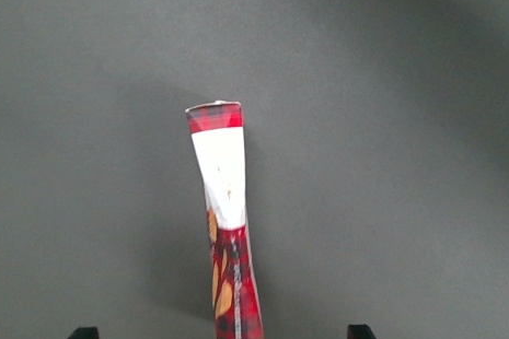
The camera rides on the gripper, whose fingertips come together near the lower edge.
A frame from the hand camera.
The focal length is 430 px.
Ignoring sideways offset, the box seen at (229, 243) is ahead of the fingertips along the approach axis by 6.1 in.
